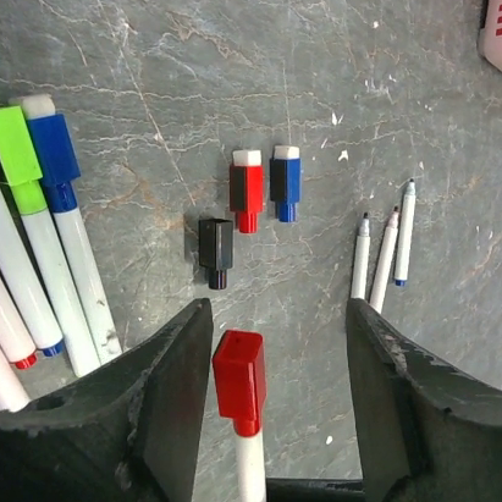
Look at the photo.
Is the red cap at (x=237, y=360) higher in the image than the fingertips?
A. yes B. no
B
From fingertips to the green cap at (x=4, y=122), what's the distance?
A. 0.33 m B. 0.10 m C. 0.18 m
B
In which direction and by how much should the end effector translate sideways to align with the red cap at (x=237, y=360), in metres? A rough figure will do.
0.01 m left
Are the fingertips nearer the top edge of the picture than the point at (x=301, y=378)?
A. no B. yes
B
